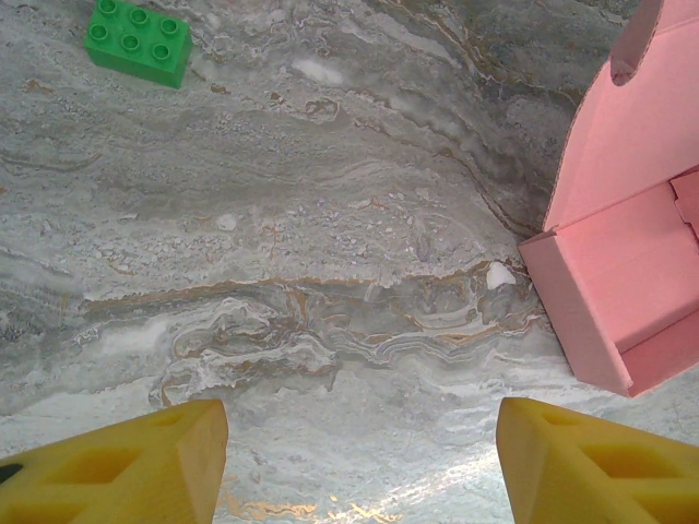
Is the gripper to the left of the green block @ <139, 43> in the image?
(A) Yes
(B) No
B
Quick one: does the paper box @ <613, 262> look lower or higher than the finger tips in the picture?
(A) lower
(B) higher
B
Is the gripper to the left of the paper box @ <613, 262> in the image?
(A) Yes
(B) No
A
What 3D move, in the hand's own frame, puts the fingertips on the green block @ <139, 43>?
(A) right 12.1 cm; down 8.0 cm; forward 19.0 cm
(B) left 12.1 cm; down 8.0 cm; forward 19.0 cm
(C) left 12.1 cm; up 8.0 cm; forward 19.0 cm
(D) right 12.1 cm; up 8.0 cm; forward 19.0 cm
C
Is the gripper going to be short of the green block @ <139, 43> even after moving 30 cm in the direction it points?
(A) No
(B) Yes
A
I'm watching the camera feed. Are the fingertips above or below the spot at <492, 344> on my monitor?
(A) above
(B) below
B
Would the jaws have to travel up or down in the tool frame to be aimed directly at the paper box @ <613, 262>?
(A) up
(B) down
B
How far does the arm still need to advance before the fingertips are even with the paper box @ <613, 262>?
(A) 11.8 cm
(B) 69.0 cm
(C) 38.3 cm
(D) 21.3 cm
D
